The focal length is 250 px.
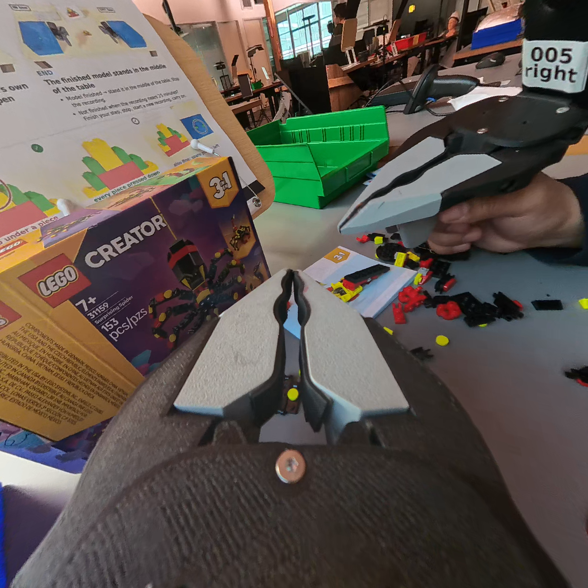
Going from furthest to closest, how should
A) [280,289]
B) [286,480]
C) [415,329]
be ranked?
[415,329] > [280,289] > [286,480]

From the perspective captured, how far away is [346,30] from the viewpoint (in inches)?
101.25

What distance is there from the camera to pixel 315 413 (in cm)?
7.5

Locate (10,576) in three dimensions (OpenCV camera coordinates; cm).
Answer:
(-16.2, 16.2, 14.1)

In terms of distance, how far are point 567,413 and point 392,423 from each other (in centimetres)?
16.2

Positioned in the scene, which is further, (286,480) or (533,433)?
(533,433)

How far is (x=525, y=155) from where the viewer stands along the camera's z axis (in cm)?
14.9

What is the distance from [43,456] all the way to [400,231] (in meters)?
0.27

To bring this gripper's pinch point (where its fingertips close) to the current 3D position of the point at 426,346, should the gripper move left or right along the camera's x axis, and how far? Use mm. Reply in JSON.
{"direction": "right", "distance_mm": 104}

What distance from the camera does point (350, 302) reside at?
0.24 metres

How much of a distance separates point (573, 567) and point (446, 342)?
0.377ft

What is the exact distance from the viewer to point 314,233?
0.36 m

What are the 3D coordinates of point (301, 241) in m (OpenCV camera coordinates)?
(0.011, -0.075, 0.354)

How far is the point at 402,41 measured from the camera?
12.223 ft

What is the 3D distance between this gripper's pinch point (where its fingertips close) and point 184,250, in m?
0.08

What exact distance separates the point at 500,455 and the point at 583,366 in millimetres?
88

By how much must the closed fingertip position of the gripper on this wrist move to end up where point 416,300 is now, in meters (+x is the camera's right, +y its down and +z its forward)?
(0.109, 0.021, 0.067)

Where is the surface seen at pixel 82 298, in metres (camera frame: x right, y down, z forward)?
(-0.115, 0.003, 0.134)

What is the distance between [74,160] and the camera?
0.679ft

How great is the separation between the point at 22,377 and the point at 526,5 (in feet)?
1.11

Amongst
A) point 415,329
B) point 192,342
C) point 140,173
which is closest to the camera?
point 192,342

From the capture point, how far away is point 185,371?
7.4cm

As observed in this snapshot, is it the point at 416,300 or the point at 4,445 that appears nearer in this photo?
the point at 4,445

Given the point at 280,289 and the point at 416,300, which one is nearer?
the point at 280,289

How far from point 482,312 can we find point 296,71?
0.89 m

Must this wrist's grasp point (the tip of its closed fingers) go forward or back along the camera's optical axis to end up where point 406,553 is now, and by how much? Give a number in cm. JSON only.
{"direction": "back", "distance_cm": 11.3}

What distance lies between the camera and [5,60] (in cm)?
18.8
